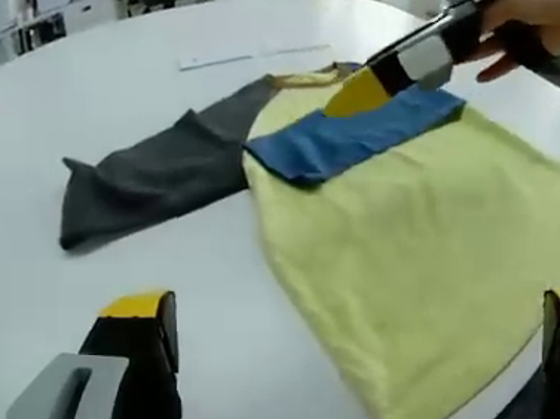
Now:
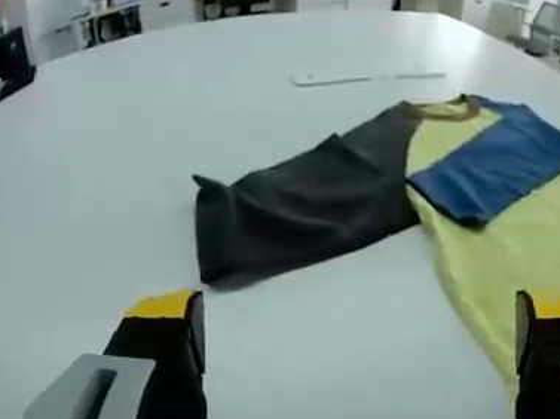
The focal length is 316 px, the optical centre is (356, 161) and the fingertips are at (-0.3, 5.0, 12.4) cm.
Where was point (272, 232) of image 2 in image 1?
[117, 202]
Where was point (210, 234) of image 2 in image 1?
[70, 208]
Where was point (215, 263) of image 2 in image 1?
[70, 232]
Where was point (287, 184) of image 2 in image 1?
[140, 161]
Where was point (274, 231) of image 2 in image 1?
[117, 200]
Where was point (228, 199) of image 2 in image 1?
[83, 177]
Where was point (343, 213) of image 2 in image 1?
[176, 181]
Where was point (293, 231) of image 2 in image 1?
[129, 199]
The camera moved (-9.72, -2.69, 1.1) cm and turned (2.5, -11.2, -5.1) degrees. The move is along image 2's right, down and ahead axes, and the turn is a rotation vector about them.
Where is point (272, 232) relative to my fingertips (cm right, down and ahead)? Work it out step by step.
Same point in image 1: (117, 202)
Lens distortion: too large to triangulate
Depth by eye ≈ 23.1 cm
Right of the camera ≈ -6.4 cm
Down from the camera ≈ 5.4 cm
Offset = (right, down, depth) - fingertips = (-6.4, 5.4, 23.1) - (-0.3, 5.0, 12.4) = (-6.1, 0.4, 10.7) cm
Between the fingers? no
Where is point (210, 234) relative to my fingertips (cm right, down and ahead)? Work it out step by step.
Same point in image 1: (70, 208)
Lens distortion: too large to triangulate
Depth by eye ≈ 21.6 cm
Right of the camera ≈ -11.1 cm
Down from the camera ≈ 5.5 cm
Offset = (right, down, depth) - fingertips = (-11.1, 5.5, 21.6) - (-0.3, 5.0, 12.4) = (-10.8, 0.5, 9.2) cm
Between the fingers? no
